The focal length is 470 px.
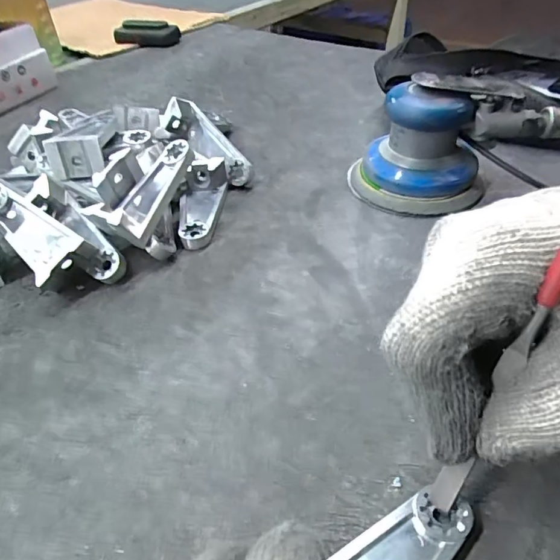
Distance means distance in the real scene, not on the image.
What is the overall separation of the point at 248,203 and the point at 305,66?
399 mm

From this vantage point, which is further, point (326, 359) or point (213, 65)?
point (213, 65)

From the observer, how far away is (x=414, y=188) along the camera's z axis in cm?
39.0

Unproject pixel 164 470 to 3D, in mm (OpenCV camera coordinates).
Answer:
(-59, 97, 237)

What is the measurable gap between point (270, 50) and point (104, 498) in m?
0.70

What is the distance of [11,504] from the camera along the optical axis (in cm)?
22.8

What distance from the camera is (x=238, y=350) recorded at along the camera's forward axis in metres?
0.29

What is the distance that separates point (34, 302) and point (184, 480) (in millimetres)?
187

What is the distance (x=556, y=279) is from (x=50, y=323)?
30.0 centimetres

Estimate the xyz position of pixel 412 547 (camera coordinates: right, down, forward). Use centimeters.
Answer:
(5.7, 11.5, 20.0)

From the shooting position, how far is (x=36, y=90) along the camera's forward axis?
2.077ft

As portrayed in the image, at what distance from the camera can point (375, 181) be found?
1.346 feet

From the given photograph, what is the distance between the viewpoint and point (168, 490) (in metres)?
0.23

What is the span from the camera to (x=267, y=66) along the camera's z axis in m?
0.70

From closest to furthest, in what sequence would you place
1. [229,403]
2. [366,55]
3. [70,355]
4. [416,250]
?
[229,403], [70,355], [416,250], [366,55]

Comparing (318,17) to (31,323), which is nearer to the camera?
(31,323)

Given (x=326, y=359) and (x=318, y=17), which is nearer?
(x=326, y=359)

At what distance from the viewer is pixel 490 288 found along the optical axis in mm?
153

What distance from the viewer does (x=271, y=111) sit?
22.71 inches

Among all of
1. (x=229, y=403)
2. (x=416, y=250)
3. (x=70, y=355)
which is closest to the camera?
(x=229, y=403)

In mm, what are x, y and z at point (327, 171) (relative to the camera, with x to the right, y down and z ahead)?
(47, -108, 466)

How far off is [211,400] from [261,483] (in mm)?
58

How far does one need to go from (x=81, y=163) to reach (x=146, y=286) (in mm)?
120
